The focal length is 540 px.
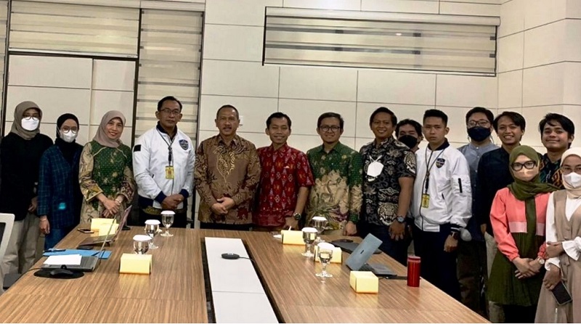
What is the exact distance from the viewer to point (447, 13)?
18.9 ft

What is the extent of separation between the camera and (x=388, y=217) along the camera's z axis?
4168 mm

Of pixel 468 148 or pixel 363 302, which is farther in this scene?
pixel 468 148

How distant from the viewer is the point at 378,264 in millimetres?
2549

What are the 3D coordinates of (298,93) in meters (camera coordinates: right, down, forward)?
(0.08, -0.71, 5.63)

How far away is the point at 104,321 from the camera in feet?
5.13

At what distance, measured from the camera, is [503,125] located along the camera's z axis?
3.79 metres

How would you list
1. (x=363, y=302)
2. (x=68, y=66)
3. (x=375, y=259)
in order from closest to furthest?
1. (x=363, y=302)
2. (x=375, y=259)
3. (x=68, y=66)

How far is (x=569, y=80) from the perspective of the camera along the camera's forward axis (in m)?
4.73

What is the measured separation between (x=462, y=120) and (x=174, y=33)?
10.4 feet

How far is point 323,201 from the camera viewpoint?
427cm

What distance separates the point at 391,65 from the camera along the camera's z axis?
582 cm

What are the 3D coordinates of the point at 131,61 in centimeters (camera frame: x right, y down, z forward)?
(-166, -104, 563)

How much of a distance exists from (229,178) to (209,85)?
1.61 m

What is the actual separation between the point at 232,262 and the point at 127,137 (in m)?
3.46

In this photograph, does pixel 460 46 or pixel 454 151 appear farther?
pixel 460 46

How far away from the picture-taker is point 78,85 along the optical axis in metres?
5.52

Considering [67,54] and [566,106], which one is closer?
[566,106]

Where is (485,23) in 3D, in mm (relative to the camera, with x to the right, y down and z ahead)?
(2070, -1472, 5746)

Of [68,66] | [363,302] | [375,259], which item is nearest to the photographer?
[363,302]

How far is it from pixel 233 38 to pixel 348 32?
1244 mm

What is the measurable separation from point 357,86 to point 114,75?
8.31 ft

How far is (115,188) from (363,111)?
2.68 meters
